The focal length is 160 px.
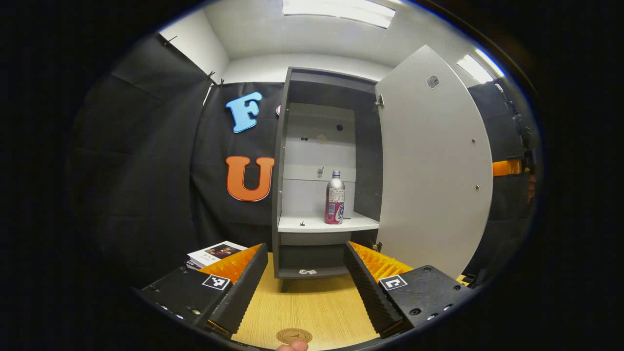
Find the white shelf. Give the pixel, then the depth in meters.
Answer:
[312, 224], 0.462 meters

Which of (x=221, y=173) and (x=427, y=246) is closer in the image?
(x=427, y=246)

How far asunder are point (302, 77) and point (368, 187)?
550 millimetres

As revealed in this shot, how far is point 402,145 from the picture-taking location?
15.17 inches

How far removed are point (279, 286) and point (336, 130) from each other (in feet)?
2.760

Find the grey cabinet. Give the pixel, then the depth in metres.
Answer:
(280, 170), 0.456 metres

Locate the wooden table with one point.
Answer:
(307, 302)

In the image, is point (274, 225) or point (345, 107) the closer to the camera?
point (274, 225)

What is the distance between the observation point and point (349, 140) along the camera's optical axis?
730 mm

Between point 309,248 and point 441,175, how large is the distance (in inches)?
24.01

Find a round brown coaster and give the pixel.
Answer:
(294, 336)

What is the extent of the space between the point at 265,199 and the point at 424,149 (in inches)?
30.88

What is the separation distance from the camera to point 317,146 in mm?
710

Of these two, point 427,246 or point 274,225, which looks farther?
point 274,225

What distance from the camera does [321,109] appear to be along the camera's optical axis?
0.726 meters

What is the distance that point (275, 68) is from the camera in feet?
3.321

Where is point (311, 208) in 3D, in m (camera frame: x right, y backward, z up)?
(0.003, -0.689, -0.162)

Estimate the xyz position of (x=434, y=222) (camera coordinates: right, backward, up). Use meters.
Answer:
(0.274, -0.251, -0.115)

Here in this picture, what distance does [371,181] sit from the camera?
56.0 cm

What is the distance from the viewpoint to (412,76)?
28.8cm

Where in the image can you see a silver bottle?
(334,198)

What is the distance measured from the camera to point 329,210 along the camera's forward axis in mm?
490
